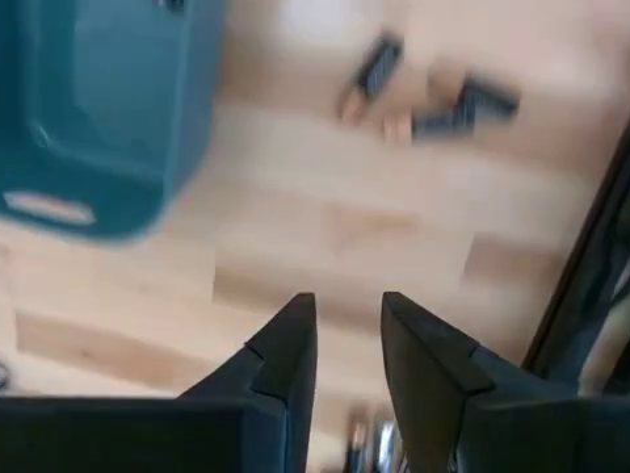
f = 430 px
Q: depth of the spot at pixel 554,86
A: 23.2 centimetres
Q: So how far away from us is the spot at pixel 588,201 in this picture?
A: 24.9 centimetres
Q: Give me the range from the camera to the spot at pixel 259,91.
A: 24.9 centimetres
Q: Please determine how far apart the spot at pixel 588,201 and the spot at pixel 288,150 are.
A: 17.7 centimetres
